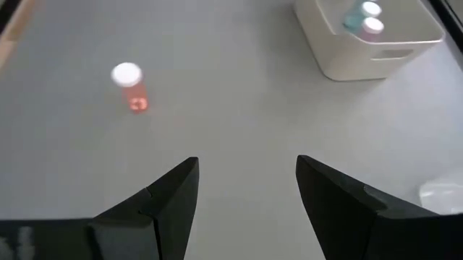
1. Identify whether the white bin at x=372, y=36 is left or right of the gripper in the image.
Confirmed: right.
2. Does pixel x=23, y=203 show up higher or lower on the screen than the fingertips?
In the image, pixel x=23, y=203 appears lower than the fingertips.
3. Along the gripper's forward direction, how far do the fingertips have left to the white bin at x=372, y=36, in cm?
Looks like 24.6 cm.
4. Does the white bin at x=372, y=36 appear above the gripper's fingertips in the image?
Yes.
